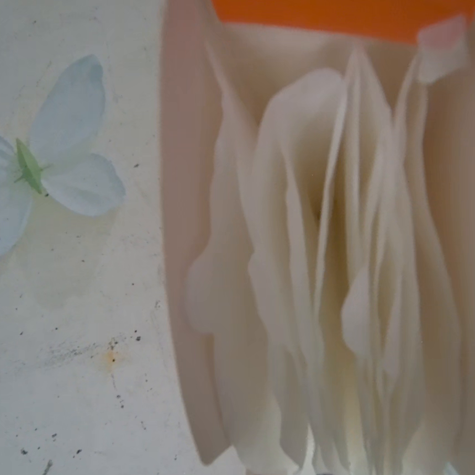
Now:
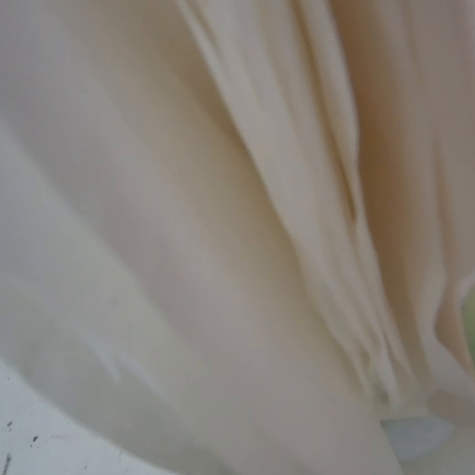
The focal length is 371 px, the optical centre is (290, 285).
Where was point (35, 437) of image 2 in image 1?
[78, 450]
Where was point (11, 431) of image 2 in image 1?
[55, 442]
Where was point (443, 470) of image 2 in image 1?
out of view
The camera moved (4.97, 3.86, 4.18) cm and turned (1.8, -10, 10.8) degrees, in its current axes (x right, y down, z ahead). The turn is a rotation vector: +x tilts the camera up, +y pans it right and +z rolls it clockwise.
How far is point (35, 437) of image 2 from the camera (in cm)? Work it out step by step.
Same point in image 1: (78, 450)
Lens distortion: small, but non-square pixels can throw off triangulation
Estimated depth ≈ 15.1 cm
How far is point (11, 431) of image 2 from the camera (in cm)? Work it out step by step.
Same point in image 1: (55, 442)
Lens distortion: small, but non-square pixels can throw off triangulation
Estimated depth ≈ 15.5 cm
